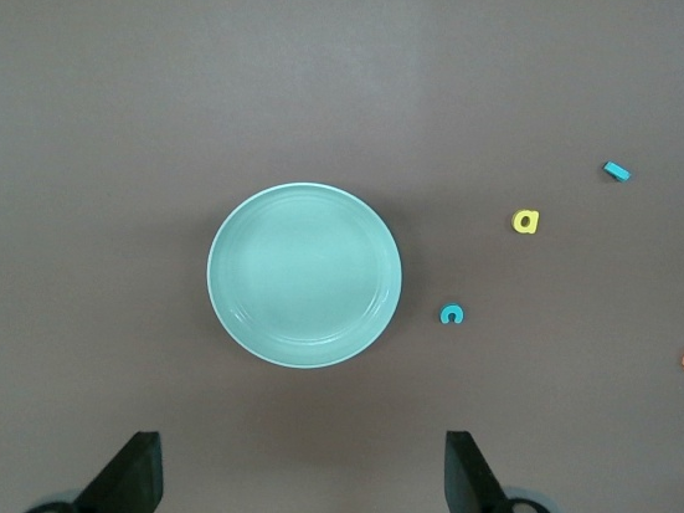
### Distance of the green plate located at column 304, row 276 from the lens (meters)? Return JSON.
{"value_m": 0.510}

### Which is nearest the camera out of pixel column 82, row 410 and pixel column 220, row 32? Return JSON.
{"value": "pixel column 220, row 32"}

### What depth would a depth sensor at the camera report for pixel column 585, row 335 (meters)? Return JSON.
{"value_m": 0.546}

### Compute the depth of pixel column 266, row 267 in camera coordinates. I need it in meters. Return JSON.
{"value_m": 0.505}

